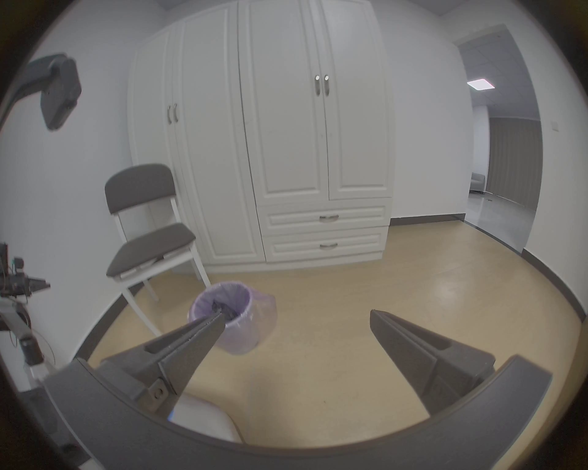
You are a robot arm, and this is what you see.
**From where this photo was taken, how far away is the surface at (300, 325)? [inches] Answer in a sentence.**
The range from the camera to the surface at (300, 325) is 25.7 inches.

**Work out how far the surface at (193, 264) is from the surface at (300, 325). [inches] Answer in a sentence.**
From the surface at (193, 264) to the surface at (300, 325) it is 30.3 inches.

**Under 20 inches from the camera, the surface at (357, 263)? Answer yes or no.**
No.

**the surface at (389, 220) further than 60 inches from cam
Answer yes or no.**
No.

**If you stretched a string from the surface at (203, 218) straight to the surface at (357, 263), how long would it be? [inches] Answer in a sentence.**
Measured in 3D, the distance from the surface at (203, 218) to the surface at (357, 263) is 40.5 inches.

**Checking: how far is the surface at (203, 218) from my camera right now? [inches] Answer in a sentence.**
In this image, the depth of the surface at (203, 218) is roughly 34.0 inches.

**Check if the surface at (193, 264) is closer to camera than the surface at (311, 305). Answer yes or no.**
No.

